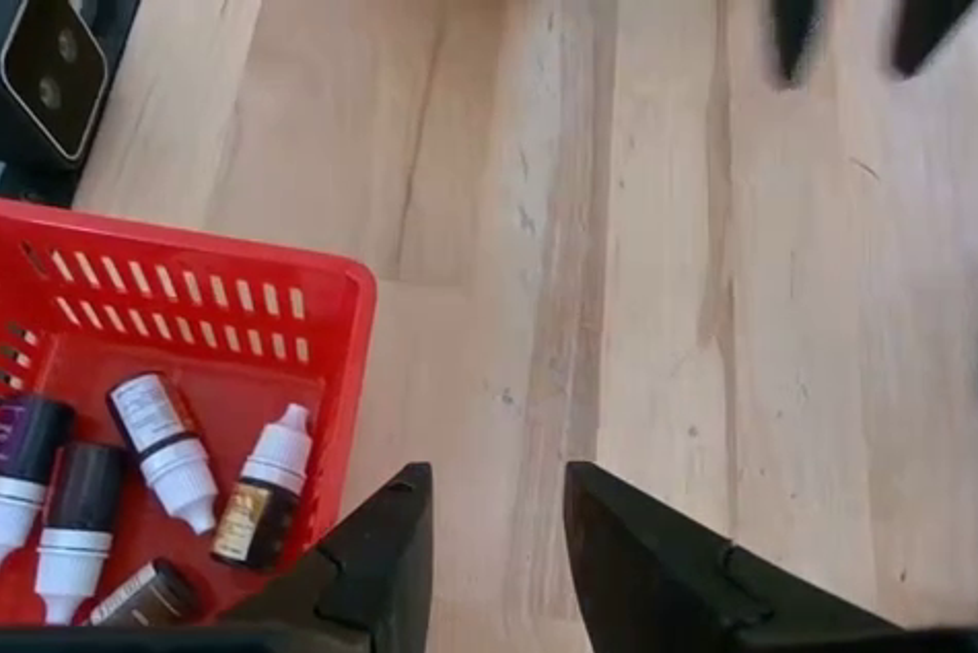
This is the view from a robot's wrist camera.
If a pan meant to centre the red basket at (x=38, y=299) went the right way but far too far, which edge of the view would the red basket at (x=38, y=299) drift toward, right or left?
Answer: Right
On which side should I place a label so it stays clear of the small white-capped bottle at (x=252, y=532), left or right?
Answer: Right
